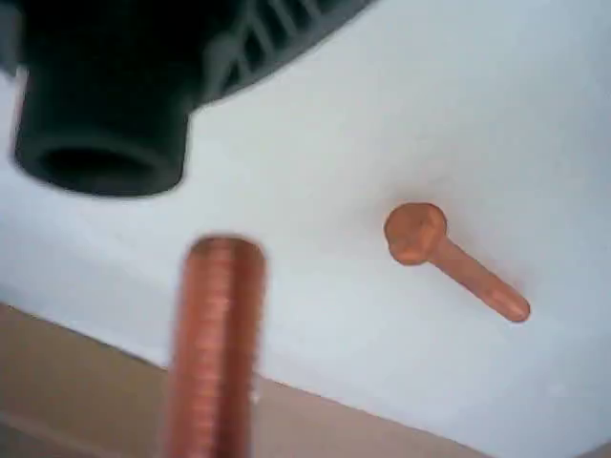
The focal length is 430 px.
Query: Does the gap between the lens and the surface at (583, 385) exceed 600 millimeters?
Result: no
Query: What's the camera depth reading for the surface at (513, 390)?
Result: 302 millimeters from the camera.
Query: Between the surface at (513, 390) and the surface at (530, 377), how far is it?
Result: It comes to 17 millimeters.
